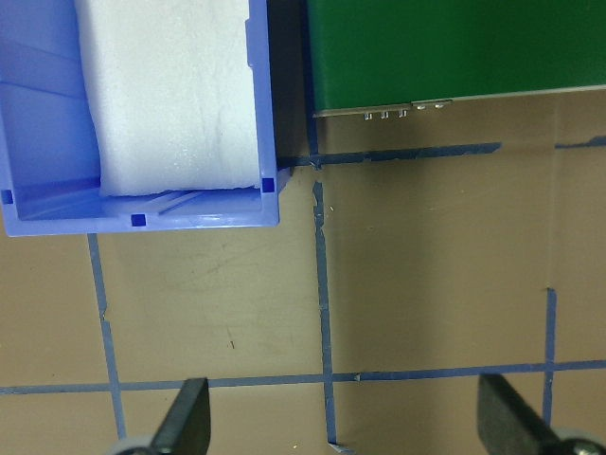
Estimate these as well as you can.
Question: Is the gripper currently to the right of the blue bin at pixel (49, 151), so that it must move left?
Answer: Yes.

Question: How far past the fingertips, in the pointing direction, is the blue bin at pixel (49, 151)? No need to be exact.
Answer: Approx. 8 in.

